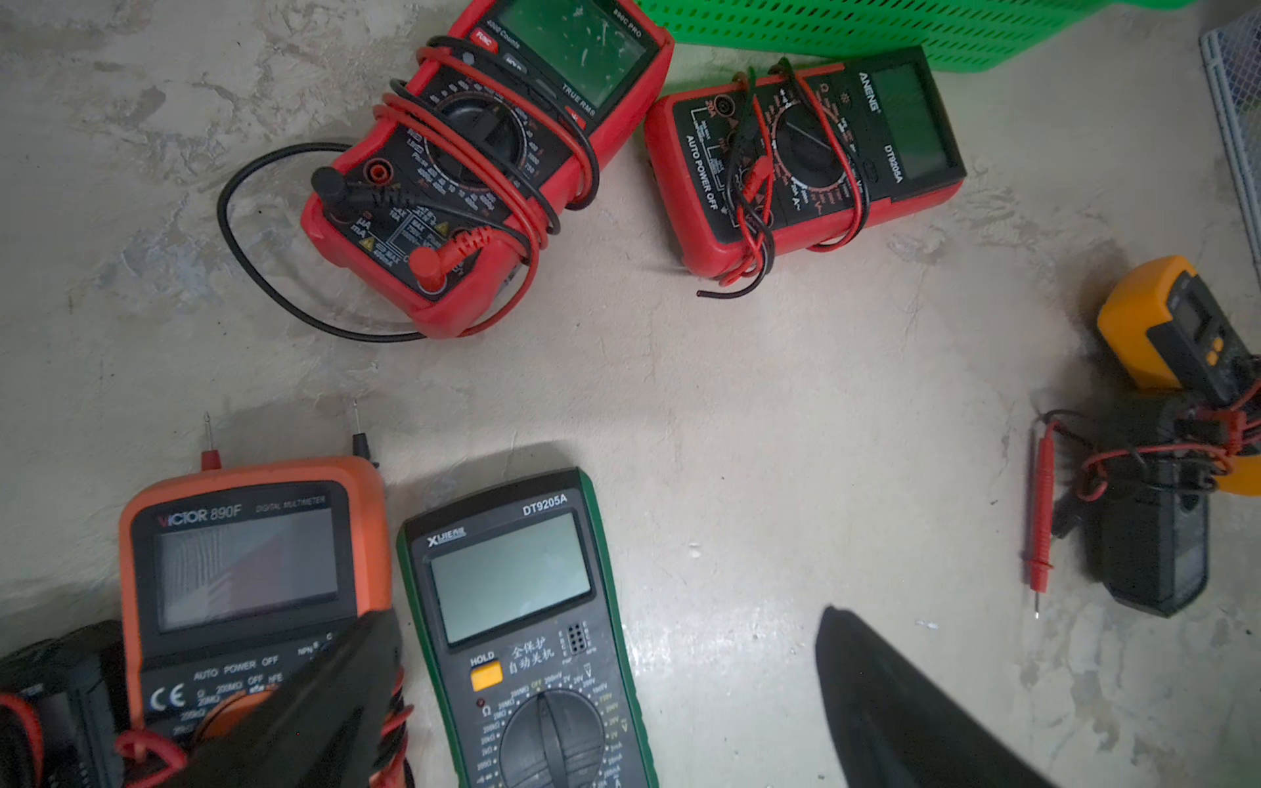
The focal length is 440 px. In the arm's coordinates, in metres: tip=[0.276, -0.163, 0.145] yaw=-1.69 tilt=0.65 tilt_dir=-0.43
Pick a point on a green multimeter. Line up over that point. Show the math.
Green multimeter: at (506, 556)
Going straight down, the gripper lands at: (557, 540)
Gap right in the image ≈ -0.022 m
Gap up in the image ≈ -0.005 m
Image right, in the arm's axes = (cos(yaw), sin(yaw)) = (cos(-1.69), sin(-1.69)) = (-0.119, -0.993)
Image up, in the arm's axes = (-sin(yaw), cos(yaw)) = (0.993, -0.119)
Move = gap right × image right + gap up × image up = -0.022 × (-0.119, -0.993) + (-0.005) × (0.993, -0.119) = (-0.002, 0.022) m
Goal = tip + move = (0.276, -0.163) + (-0.002, 0.022) = (0.274, -0.141) m
Distance to move = √((-0.002)² + 0.022²) = 0.022 m
Lined up already (within 0.02 m)? 0.022 ≥ 0.02, so no
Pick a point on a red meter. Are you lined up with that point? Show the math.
Red meter: at (488, 146)
Going straight down, the gripper lands at: (557, 540)
Gap right in the image ≈ -0.032 m
Gap up in the image ≈ 0.144 m
Image right, in the arm's axes = (cos(yaw), sin(yaw)) = (cos(-1.69), sin(-1.69)) = (-0.119, -0.993)
Image up, in the arm's axes = (-sin(yaw), cos(yaw)) = (0.993, -0.119)
Move = gap right × image right + gap up × image up = -0.032 × (-0.119, -0.993) + 0.144 × (0.993, -0.119) = (0.147, 0.015) m
Goal = tip + move = (0.276, -0.163) + (0.147, 0.015) = (0.423, -0.148) m
Distance to move = √(0.147² + 0.015²) = 0.148 m
Lined up (within 0.02 m)? 0.148 ≥ 0.02, so no
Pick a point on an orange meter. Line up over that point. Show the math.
Orange meter: at (251, 551)
Going straight down, the gripper lands at: (557, 540)
Gap right in the image ≈ -0.109 m
Gap up in the image ≈ 0.004 m
Image right, in the arm's axes = (cos(yaw), sin(yaw)) = (cos(-1.69), sin(-1.69)) = (-0.119, -0.993)
Image up, in the arm's axes = (-sin(yaw), cos(yaw)) = (0.993, -0.119)
Move = gap right × image right + gap up × image up = -0.109 × (-0.119, -0.993) + 0.004 × (0.993, -0.119) = (0.017, 0.108) m
Goal = tip + move = (0.276, -0.163) + (0.017, 0.108) = (0.293, -0.055) m
Distance to move = √(0.017² + 0.108²) = 0.109 m
Lined up already (within 0.02 m)? 0.109 ≥ 0.02, so no
